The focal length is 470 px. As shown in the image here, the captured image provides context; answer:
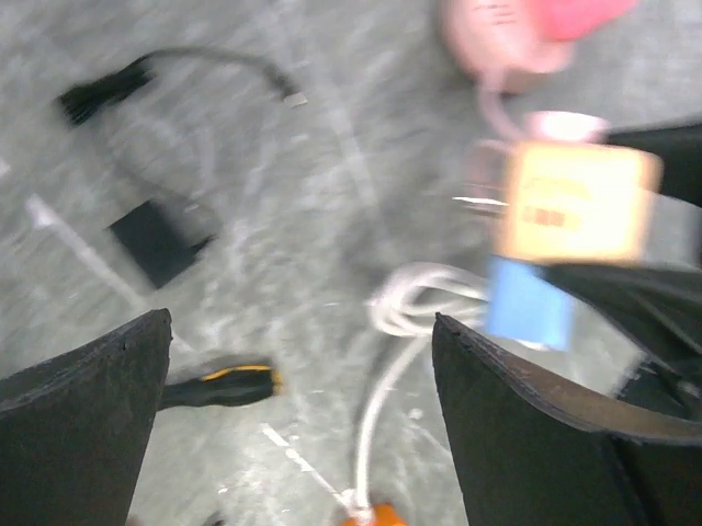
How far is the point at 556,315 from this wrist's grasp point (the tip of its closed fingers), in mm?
151

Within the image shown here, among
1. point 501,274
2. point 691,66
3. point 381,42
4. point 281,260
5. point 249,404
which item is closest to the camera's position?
point 501,274

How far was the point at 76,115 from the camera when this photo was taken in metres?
0.285

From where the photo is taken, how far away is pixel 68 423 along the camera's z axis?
8.6 centimetres

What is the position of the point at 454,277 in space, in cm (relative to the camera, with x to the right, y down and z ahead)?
(7.6, 1.1, 35.8)

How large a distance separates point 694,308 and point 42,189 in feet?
1.168

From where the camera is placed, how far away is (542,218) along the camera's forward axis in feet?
0.732

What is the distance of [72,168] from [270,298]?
0.154 metres

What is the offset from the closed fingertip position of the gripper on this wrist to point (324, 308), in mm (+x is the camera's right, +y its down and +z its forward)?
(-4, 15, 198)

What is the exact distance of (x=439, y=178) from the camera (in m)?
0.381

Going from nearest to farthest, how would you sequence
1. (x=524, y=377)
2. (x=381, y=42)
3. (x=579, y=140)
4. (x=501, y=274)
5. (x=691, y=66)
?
(x=524, y=377) → (x=579, y=140) → (x=501, y=274) → (x=381, y=42) → (x=691, y=66)

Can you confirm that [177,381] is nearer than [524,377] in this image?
No

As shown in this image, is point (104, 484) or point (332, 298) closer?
point (104, 484)

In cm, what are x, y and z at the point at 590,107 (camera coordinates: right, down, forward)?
(21.3, -13.9, 43.6)

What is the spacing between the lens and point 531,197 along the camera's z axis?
224 millimetres

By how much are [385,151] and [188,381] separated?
21.9cm

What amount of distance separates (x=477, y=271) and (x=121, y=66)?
0.302 metres

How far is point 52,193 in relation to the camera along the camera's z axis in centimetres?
28.7

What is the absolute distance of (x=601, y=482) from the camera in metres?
0.061

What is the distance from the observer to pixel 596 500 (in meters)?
0.063

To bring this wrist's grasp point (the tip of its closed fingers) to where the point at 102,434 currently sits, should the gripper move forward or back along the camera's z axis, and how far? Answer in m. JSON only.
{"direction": "back", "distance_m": 0.048}

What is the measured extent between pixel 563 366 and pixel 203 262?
1.025ft

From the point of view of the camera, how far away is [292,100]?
34.2 centimetres

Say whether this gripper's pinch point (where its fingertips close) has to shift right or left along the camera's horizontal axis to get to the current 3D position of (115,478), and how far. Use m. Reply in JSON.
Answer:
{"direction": "left", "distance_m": 0.040}

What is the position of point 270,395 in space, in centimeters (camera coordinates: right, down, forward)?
(-5.4, 8.7, 30.9)

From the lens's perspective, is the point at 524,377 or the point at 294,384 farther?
the point at 294,384

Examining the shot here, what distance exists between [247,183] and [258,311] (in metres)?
0.090
